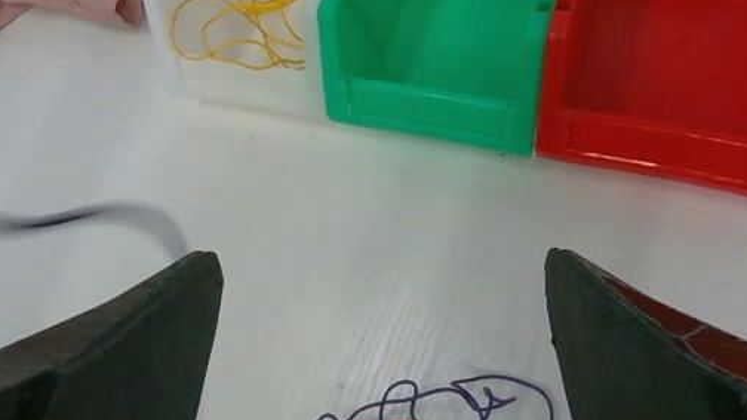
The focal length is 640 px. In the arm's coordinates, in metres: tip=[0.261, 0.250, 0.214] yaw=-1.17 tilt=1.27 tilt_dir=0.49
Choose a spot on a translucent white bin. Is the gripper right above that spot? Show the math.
Translucent white bin: at (280, 91)
Where the gripper would land: (498, 358)
Gap right in the picture: about -0.112 m
Gap up in the picture: about 0.153 m
Picture right, in the arm's axes = (cos(yaw), sin(yaw)) = (cos(-1.17), sin(-1.17)) = (0.390, -0.921)
Picture up, in the arm's axes = (-sin(yaw), cos(yaw)) = (0.921, 0.390)
Move = gap right * picture right + gap up * picture up = -0.112 * (0.390, -0.921) + 0.153 * (0.921, 0.390) = (0.097, 0.163) m
Target = tip + move = (0.261, 0.250) + (0.097, 0.163) = (0.358, 0.413) m
Distance to move = sqrt(0.097^2 + 0.163^2) = 0.190 m
Lined up (within 0.02 m)? 0.190 >= 0.02, so no
